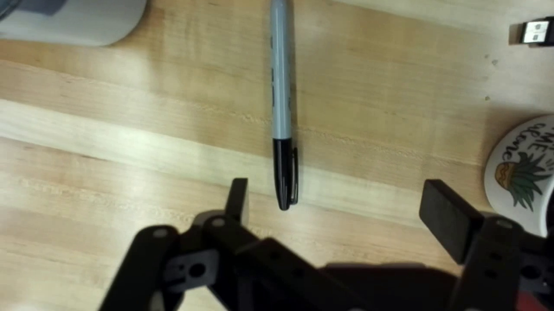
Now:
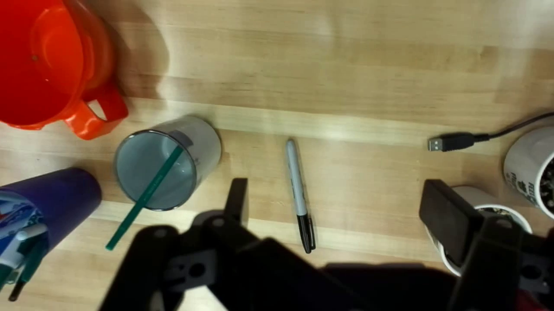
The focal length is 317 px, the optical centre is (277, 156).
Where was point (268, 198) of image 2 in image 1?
[227, 105]
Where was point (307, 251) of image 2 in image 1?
[283, 207]
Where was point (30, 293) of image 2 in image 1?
out of view
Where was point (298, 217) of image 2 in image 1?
[275, 143]
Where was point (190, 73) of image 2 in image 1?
out of view
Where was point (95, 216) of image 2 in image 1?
out of view
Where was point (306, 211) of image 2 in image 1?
[289, 133]
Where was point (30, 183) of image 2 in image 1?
out of view
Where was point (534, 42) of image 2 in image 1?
out of view
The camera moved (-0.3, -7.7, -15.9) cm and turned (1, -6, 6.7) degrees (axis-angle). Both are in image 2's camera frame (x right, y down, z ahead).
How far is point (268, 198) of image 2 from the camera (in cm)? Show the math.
Match in image 1: (227, 105)
Lens distortion: small
Without the rotation = (227, 105) rotated by (-1, 6, -6.7) degrees = (255, 115)
Disparity in y = 115 − 198 = -83 px
Pixels from centre = 115 − 156 = -41 px
Depth = (focal length × move down − pixels from centre × move ahead) / disparity = (317 × (-7.7) − (-41) × (-15.9)) / (-83) = (-2440.9 − 651.9) / (-83) = -3092.8 / (-83) = 37.3 cm
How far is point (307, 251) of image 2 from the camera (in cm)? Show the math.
Match in image 1: (283, 207)
Lens distortion: small
Without the rotation = (283, 207) rotated by (-1, 6, -6.7) degrees = (323, 210)
Disparity in y = 210 − 251 = -41 px
Pixels from centre = 210 − 156 = 54 px
Depth = (focal length × move down − pixels from centre × move ahead) / disparity = (317 × (-7.7) − 54 × (-15.9)) / (-41) = (-2440.9 − (-858.6)) / (-41) = -1582.3 / (-41) = 38.6 cm
